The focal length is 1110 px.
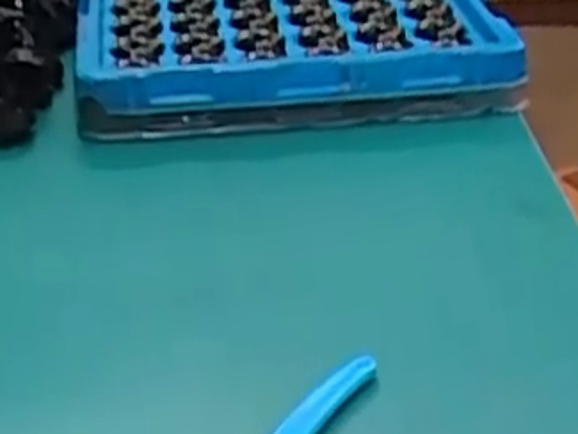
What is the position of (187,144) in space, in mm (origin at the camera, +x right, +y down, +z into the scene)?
(-59, -42, 650)

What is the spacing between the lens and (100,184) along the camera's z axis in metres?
0.623

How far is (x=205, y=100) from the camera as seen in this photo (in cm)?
64.4

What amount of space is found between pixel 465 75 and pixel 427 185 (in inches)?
2.72

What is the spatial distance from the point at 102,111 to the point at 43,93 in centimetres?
7.2

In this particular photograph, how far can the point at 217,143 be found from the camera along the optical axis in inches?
25.53

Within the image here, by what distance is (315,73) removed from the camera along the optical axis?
0.645 meters

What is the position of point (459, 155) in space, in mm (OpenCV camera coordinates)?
(102, -37, 667)

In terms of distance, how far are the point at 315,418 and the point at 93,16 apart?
1.296ft

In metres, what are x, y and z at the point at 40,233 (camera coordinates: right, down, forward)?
(-0.140, 0.009, 0.629)

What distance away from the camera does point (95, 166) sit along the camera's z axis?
630 millimetres

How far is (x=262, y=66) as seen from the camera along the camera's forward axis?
649 millimetres

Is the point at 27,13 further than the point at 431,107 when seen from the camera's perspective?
Yes

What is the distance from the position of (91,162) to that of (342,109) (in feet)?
0.486

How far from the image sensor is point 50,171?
632 mm

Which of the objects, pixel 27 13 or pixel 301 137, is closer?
pixel 301 137

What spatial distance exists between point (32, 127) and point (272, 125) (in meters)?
0.148

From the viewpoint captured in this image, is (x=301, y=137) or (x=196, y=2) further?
(x=196, y=2)

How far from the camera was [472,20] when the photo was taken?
2.328ft

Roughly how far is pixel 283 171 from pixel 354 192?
0.046m

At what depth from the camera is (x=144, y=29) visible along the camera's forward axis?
28.25 inches
